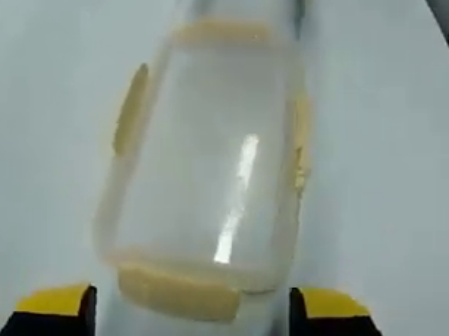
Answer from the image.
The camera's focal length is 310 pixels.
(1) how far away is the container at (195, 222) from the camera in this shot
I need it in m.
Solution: 0.169 metres.
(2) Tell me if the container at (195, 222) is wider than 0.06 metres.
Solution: Yes.
